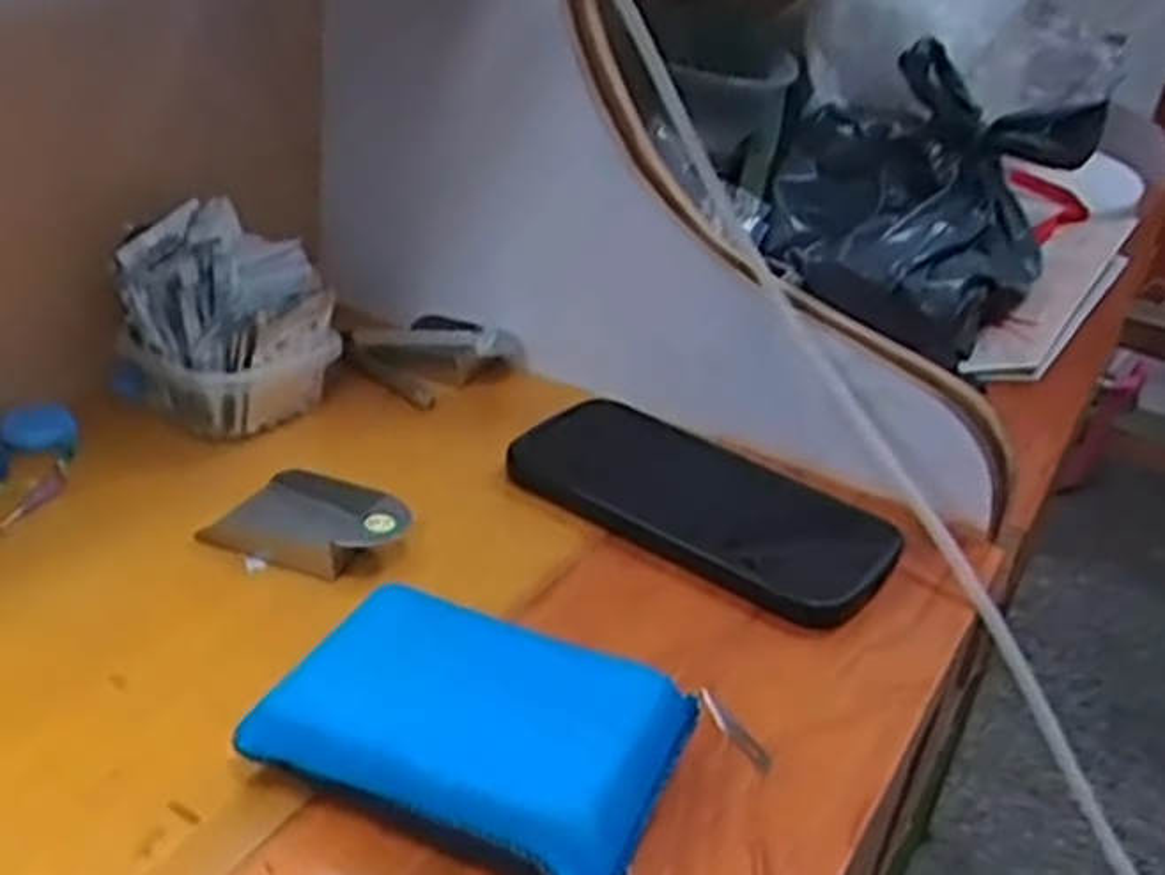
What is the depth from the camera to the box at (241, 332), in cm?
51.3
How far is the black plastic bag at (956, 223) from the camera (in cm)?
71.3
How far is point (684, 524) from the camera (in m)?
0.479
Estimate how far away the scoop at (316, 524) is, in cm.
44.5
